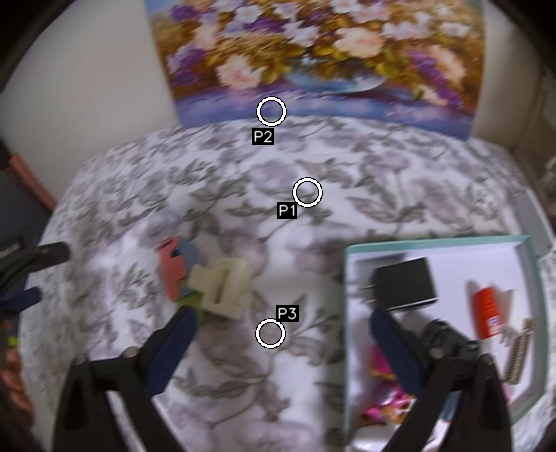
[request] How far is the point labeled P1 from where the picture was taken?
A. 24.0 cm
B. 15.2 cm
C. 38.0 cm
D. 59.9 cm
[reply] A.
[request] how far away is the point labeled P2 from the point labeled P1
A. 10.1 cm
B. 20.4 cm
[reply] B.
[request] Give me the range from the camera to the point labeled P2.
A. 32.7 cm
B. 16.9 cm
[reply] A.
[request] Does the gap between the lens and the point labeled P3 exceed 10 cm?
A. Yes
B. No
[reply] A.
